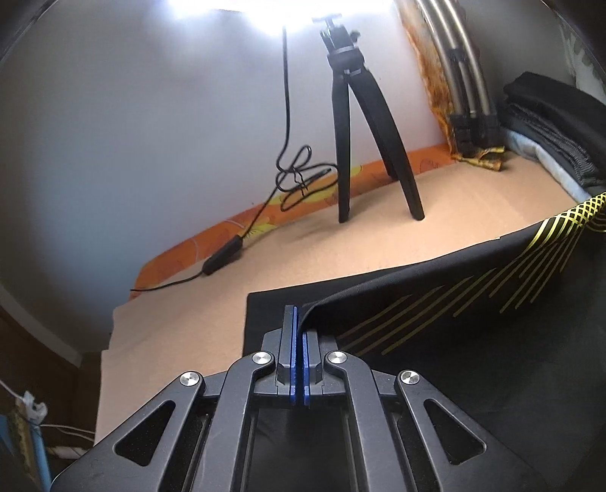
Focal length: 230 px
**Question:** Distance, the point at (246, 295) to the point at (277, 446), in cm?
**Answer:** approximately 14.9 centimetres

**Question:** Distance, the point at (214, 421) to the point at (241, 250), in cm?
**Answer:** approximately 25.2 centimetres

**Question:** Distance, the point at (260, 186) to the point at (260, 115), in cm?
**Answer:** approximately 10.9 centimetres

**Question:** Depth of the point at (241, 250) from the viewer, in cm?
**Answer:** approximately 29.1 centimetres

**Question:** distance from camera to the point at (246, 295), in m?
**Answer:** approximately 0.232 metres

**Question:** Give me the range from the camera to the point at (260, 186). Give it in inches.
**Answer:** approximately 13.3 inches

